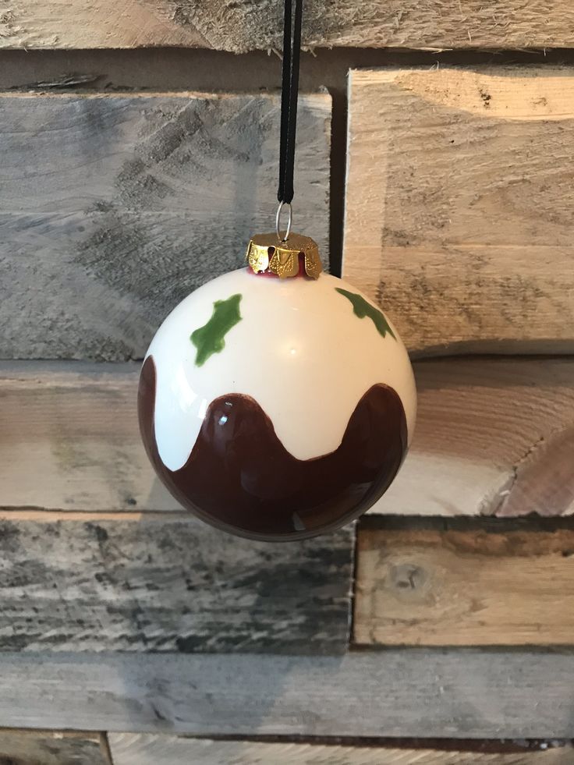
The z-distance from the camera to the gold ornament cap @ x=284, y=255 is 278 mm.
Looking through the camera, the christmas bauble ornament @ x=277, y=398 is about 263 mm away.
The surface at x=48, y=178 sits 321 mm from the camera.
Relative to the camera, the surface at x=224, y=475 sits at a depth of 268 mm.
Looking through the camera, the surface at x=396, y=101 is about 307 mm away.
The range from the camera to the surface at x=330, y=211 is 330 mm.
